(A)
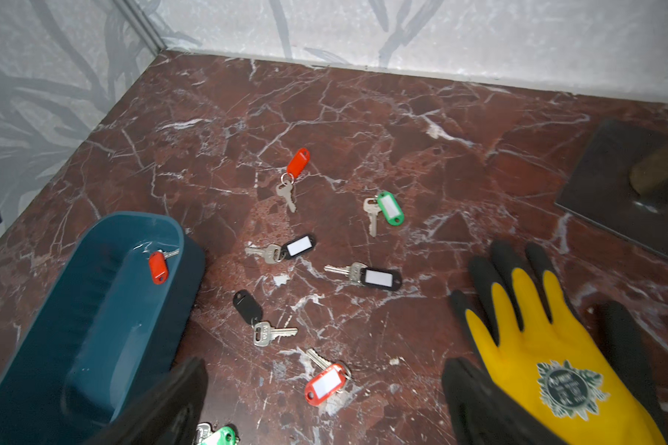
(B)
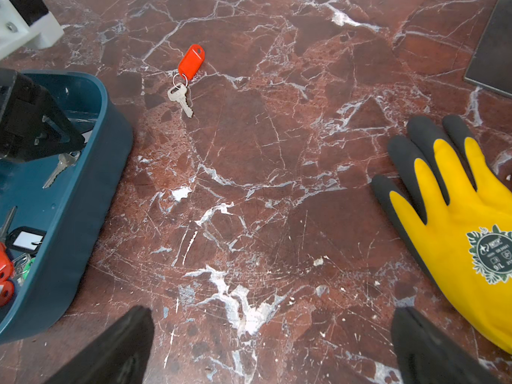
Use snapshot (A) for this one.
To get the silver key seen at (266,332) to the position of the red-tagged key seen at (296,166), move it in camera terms 1.0 inches to the right, 8.0 inches up and 3.1 inches forward.
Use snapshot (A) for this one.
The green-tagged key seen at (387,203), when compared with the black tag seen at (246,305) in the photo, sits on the right.
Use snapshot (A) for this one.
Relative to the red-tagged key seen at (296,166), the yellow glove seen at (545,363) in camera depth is closer.
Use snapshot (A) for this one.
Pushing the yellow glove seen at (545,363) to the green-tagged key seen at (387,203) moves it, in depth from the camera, farther
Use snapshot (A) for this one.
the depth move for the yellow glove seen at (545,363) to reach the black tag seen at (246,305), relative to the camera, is farther
